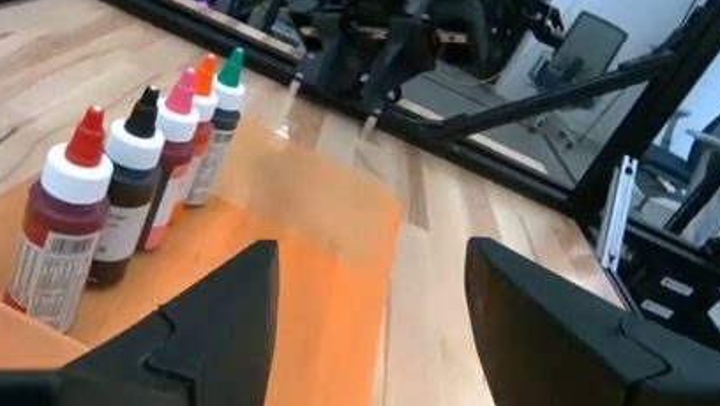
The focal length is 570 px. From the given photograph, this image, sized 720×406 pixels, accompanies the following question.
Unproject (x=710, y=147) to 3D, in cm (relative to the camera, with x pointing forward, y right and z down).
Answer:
(304.0, 180.8, -29.2)

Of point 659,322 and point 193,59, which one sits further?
point 659,322

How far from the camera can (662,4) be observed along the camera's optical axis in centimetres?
411.9

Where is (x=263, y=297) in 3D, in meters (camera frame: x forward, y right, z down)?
(0.090, -0.015, 0.015)

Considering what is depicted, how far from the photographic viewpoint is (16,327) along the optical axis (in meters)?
0.206

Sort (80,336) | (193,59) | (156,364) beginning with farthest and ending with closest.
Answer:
1. (193,59)
2. (80,336)
3. (156,364)

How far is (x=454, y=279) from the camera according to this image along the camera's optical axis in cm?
51.6

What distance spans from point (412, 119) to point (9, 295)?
570 mm

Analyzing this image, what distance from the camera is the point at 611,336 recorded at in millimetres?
69

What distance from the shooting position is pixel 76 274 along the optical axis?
26.0 cm

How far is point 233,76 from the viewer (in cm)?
38.0

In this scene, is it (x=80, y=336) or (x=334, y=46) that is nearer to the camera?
(x=80, y=336)

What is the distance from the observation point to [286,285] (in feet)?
1.316

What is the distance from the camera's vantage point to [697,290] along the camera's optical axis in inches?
32.88

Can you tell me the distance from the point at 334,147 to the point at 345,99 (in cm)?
12.2

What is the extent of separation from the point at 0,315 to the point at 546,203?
2.309 ft

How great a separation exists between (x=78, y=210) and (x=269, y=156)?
20.6 cm

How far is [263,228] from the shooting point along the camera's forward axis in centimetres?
44.5

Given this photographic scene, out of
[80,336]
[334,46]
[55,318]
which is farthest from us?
[334,46]

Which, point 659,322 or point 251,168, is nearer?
point 251,168

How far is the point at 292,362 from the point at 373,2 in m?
0.318

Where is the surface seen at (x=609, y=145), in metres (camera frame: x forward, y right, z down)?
(0.771, 0.328, -0.077)

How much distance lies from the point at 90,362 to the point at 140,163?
0.773 ft
